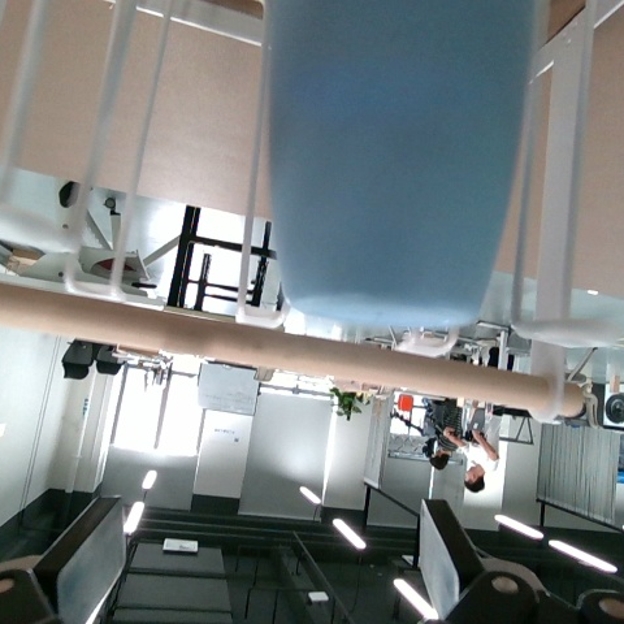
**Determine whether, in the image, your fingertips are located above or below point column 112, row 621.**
In the image, the fingertips are above point column 112, row 621.

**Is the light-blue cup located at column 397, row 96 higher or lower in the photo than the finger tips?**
In the photo, the light-blue cup located at column 397, row 96 appears higher than the finger tips.

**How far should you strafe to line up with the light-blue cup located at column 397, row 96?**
My estimate is 34 millimeters right.

